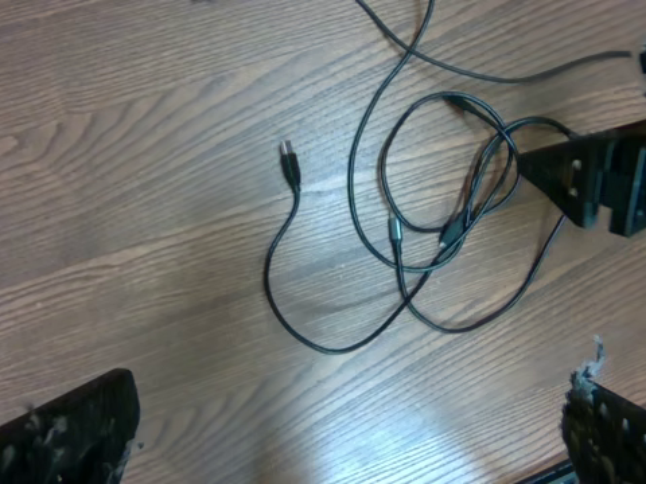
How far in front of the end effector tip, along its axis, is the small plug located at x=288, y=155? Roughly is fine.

13 inches

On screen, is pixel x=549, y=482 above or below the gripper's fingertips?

below

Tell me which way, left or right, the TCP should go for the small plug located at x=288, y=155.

left

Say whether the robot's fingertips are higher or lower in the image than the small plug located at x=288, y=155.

lower

